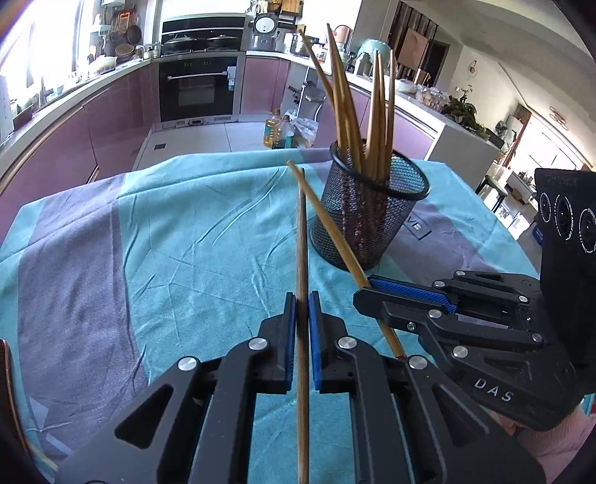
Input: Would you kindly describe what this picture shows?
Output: Two black grippers are near wooden chopsticks above a table with a blue and purple cloth, where a black mesh cup holds more chopsticks, with a kitchen in the background.
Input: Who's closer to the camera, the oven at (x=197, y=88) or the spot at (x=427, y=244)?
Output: the spot at (x=427, y=244)
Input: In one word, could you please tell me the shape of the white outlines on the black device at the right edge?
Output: Oval
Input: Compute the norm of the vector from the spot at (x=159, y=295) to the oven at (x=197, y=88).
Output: 223.2 cm
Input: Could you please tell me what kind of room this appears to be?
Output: A kitchen
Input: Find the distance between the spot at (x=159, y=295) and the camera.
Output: 15.5 cm
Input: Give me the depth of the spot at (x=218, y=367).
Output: 6.4 cm
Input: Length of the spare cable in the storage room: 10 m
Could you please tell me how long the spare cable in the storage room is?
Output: The spare cable is 10 m long.
